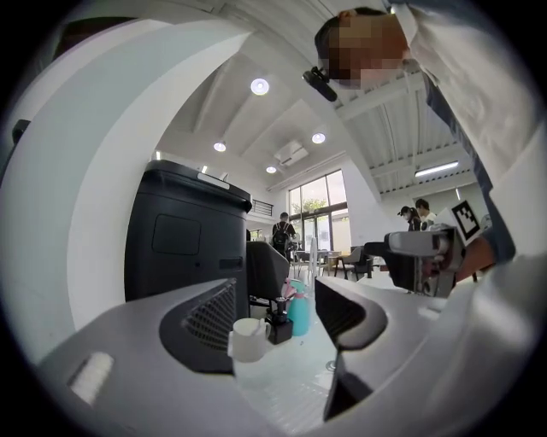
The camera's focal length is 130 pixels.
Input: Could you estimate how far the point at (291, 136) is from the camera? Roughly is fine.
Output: approx. 466 centimetres
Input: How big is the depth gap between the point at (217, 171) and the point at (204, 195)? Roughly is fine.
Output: approx. 504 centimetres
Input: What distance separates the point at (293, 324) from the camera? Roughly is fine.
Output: approx. 34 centimetres
